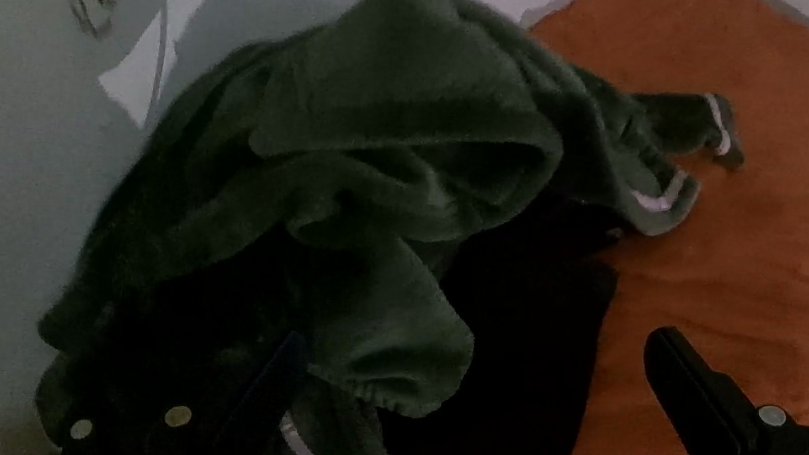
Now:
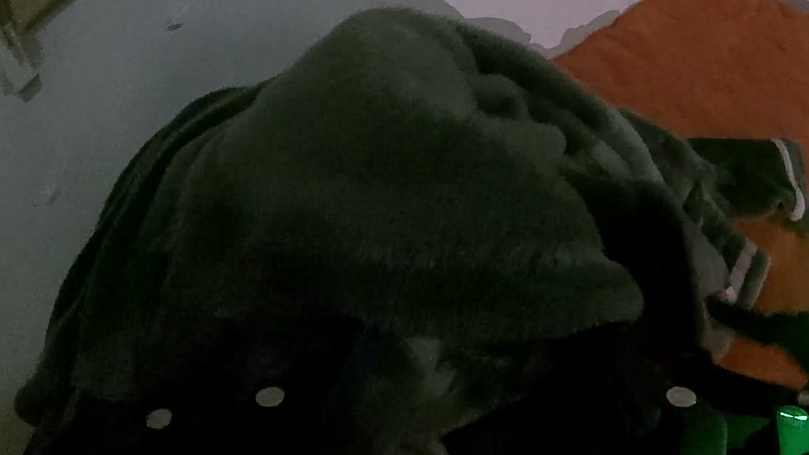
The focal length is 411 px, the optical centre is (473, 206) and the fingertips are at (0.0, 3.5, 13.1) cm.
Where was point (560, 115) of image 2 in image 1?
[517, 55]
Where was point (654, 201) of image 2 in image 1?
[579, 105]
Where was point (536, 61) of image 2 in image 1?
[505, 21]
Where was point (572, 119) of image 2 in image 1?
[526, 62]
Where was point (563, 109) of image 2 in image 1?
[518, 50]
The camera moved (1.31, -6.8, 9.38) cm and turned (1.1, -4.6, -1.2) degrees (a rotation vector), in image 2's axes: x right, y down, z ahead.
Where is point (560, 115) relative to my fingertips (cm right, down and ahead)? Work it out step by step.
Match in image 1: (517, 55)
Lens distortion: too large to triangulate
Estimated depth ≈ 24.0 cm
Right of the camera ≈ 5.3 cm
Down from the camera ≈ -5.5 cm
From the fingertips = (right, down, depth) - fingertips = (5.3, -5.5, 24.0) - (0.0, 3.5, 13.1) = (5.3, -9.0, 10.9) cm
If I closed now, would that point be between the fingertips? no
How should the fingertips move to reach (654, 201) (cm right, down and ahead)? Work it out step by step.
Match in image 1: (579, 105)
Lens distortion: too large to triangulate
Estimated depth ≈ 18.3 cm
Right of the camera ≈ 8.6 cm
Down from the camera ≈ -0.2 cm
From the fingertips = (right, down, depth) - fingertips = (8.6, -0.2, 18.3) - (0.0, 3.5, 13.1) = (8.6, -3.7, 5.2) cm
If I closed now, would that point be between the fingertips? no
